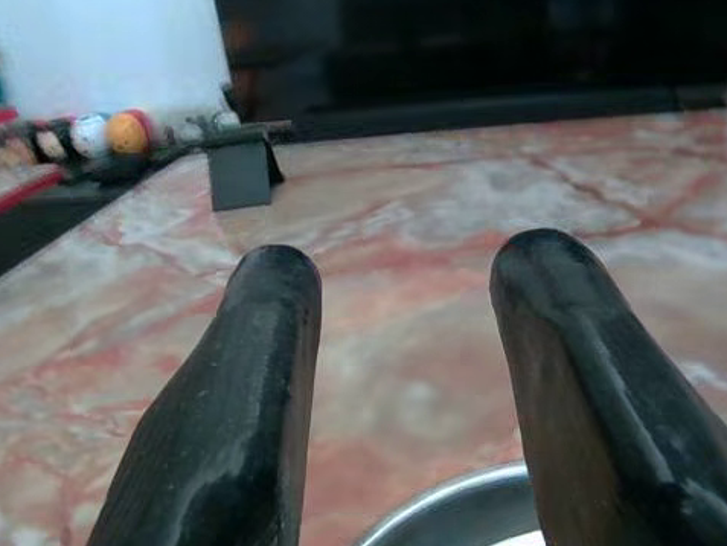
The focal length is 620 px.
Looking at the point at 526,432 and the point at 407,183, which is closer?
the point at 526,432

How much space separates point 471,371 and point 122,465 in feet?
0.967

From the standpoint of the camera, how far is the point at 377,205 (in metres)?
0.596

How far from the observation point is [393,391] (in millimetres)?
340

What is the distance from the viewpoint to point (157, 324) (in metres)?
0.447

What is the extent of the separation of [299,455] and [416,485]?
0.220m

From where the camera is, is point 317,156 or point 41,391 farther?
point 317,156

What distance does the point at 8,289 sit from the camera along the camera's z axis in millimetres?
551

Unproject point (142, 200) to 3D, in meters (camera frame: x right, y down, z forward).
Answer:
(-0.264, -0.087, 0.732)

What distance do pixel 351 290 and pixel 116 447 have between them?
0.187 m

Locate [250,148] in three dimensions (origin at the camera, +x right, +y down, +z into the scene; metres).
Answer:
(-0.118, -0.131, 0.642)

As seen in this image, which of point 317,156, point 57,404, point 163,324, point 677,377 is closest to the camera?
point 677,377

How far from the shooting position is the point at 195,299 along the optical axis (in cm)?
47.3

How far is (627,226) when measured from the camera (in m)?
0.481

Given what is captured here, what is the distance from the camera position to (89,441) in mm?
340

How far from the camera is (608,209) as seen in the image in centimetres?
51.1

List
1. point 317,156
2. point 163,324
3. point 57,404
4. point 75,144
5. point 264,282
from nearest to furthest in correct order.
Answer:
point 264,282, point 57,404, point 163,324, point 317,156, point 75,144

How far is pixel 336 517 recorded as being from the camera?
269 millimetres

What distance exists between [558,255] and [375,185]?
562 millimetres

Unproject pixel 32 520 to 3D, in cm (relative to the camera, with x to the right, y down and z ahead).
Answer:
(-15.5, 11.6, 29.4)

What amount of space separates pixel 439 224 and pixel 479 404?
0.787 feet

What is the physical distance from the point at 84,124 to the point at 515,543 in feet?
5.428

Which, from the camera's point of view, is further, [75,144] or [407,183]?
[75,144]
